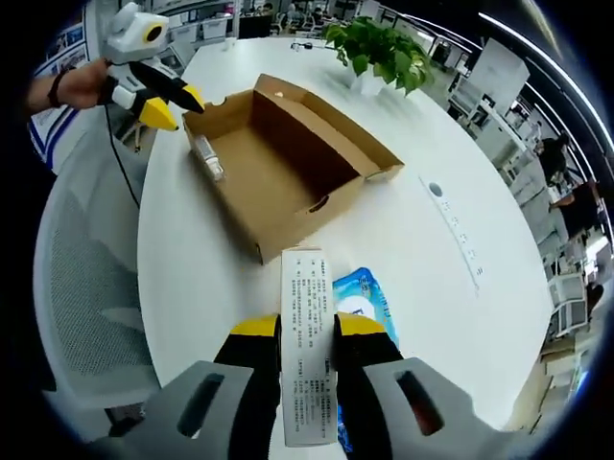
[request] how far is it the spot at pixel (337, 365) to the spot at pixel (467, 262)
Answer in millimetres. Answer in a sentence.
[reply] The real-world distance between the spot at pixel (337, 365) and the spot at pixel (467, 262) is approximately 389 millimetres.
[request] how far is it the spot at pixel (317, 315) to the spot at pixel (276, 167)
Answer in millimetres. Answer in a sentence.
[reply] The real-world distance between the spot at pixel (317, 315) and the spot at pixel (276, 167) is approximately 294 millimetres.
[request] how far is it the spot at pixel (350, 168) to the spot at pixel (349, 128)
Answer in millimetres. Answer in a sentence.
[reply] The real-world distance between the spot at pixel (350, 168) and the spot at pixel (349, 128) is approximately 186 millimetres.
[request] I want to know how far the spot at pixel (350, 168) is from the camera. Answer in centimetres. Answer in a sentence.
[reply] The camera sees the spot at pixel (350, 168) at a depth of 25.5 centimetres.
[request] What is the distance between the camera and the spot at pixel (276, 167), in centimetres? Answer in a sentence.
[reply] From the viewpoint of this photo, the spot at pixel (276, 167) is 34.3 centimetres away.
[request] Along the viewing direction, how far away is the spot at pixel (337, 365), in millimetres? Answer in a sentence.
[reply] The spot at pixel (337, 365) appears at a camera distance of 82 millimetres.
